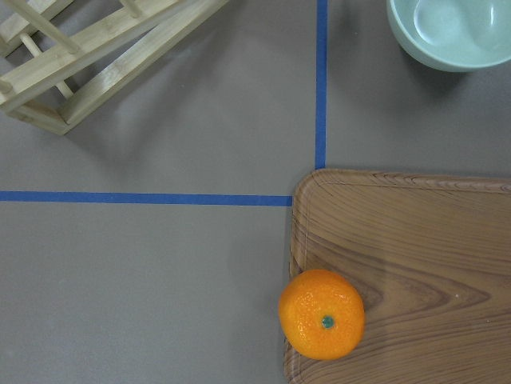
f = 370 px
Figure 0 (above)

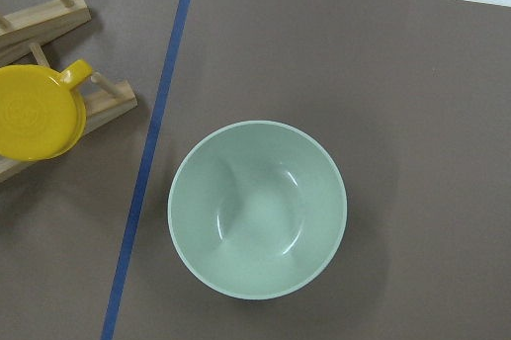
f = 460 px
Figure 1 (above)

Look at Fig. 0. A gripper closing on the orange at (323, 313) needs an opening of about 66 mm.
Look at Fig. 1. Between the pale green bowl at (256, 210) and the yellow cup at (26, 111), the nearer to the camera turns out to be the yellow cup.
